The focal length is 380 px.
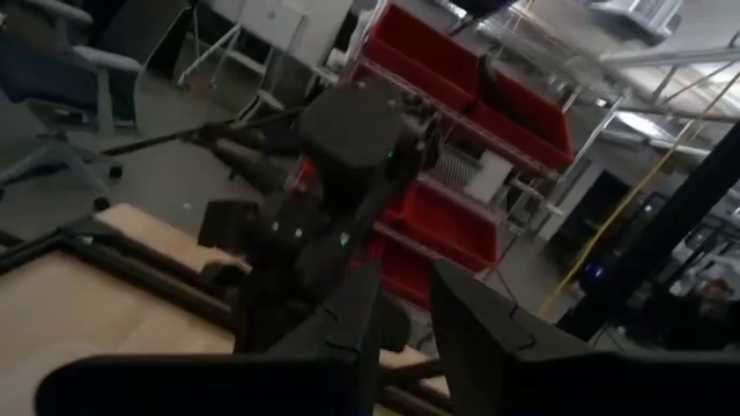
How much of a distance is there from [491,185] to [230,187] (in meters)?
1.855

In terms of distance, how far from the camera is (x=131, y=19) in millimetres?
1712

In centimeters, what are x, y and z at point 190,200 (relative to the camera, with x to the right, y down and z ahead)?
(-114.6, -6.9, 234.4)

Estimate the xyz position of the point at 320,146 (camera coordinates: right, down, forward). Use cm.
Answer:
(-3.1, -3.9, 22.4)

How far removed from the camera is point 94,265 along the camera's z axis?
1.792 feet

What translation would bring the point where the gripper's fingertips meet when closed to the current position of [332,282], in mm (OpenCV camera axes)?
(-39, 32, 159)

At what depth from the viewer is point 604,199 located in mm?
4924

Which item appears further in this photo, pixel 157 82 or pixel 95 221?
pixel 157 82

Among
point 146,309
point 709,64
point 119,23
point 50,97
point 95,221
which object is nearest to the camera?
point 146,309

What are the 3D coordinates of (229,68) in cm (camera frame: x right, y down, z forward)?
(-164.6, -164.3, 428.4)

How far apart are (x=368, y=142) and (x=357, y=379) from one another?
0.608 feet

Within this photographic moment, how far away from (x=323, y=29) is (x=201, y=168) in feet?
5.884

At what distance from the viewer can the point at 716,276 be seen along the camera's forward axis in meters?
4.350

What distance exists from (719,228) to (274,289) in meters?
6.039

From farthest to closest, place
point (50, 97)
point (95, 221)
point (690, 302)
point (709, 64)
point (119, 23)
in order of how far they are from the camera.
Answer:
1. point (690, 302)
2. point (709, 64)
3. point (119, 23)
4. point (50, 97)
5. point (95, 221)

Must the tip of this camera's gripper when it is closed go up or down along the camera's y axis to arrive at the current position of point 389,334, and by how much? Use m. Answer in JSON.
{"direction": "down", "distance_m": 0.055}

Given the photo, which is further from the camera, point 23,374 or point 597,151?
point 597,151

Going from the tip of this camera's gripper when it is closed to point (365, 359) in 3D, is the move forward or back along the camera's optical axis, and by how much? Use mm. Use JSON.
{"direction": "back", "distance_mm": 40}

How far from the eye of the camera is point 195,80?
13.721 feet

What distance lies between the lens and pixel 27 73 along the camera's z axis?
4.976 ft

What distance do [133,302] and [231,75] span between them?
4.327 metres

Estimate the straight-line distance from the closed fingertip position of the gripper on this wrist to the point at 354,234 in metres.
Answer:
0.181

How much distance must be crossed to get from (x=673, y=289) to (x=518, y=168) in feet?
14.348

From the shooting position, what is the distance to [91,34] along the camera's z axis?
5.962 feet

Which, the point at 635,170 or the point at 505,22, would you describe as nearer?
the point at 505,22

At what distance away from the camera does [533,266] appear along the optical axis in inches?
206.35

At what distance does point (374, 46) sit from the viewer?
1.710 meters
